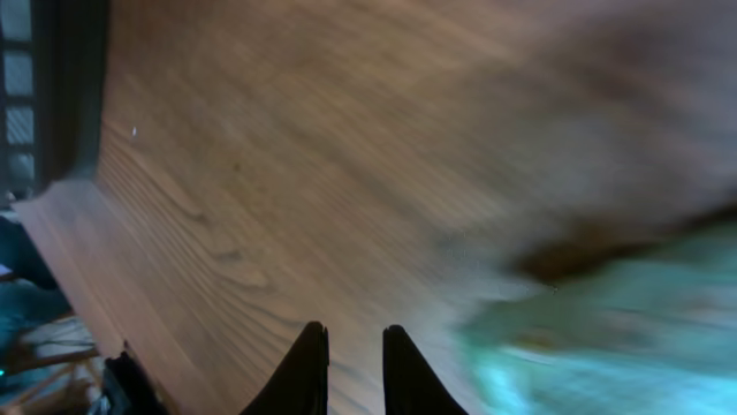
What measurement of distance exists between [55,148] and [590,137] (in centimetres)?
35.5

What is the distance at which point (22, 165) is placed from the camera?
273mm

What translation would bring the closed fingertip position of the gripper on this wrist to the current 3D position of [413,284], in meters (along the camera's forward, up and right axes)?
(0.062, 0.002, 0.021)

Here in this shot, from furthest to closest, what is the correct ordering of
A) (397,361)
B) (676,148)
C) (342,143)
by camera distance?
(342,143) > (676,148) > (397,361)

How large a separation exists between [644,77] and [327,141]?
11.7cm

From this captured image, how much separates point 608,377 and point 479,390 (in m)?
0.047

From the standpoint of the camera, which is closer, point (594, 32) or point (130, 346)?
point (594, 32)

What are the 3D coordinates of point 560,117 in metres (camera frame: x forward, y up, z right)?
(0.116, 0.028, 0.061)

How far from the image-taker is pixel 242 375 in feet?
0.803

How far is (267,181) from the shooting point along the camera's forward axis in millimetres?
198

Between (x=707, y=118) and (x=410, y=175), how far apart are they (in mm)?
89

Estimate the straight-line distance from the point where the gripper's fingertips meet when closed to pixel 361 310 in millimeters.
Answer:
83

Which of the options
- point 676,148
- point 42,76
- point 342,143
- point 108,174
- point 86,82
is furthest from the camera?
point 108,174

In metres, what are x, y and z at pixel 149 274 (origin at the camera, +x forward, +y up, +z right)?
(0.300, -0.056, -0.175)

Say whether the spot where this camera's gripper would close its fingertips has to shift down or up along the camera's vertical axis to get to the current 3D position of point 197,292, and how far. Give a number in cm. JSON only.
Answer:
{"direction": "down", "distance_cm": 2.6}

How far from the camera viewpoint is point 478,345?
14.4 cm

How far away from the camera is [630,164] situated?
0.352ft

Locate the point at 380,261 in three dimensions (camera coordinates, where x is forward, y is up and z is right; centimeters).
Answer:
(16.5, -2.4, 0.7)

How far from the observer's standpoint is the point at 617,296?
115 millimetres

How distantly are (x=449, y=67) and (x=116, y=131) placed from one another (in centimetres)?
27.6

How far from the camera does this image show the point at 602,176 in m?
0.112

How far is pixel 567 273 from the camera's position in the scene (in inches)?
4.81

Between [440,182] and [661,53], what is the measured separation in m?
0.074

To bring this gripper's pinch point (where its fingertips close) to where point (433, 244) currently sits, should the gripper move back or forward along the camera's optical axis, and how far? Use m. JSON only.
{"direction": "forward", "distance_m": 0.053}

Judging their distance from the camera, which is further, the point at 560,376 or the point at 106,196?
the point at 106,196

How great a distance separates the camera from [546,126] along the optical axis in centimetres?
11.8
